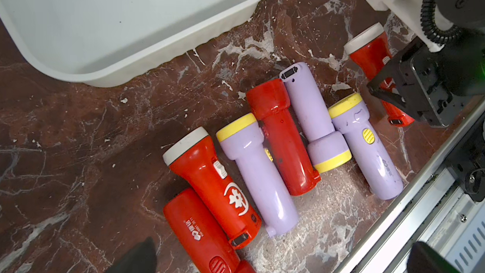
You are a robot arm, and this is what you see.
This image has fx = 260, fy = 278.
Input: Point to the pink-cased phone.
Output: I can't find the pink-cased phone in this picture.
Input: Give a pixel on the storage box, and its distance along the optical axis in cm.
Output: (167, 53), 26.5 cm
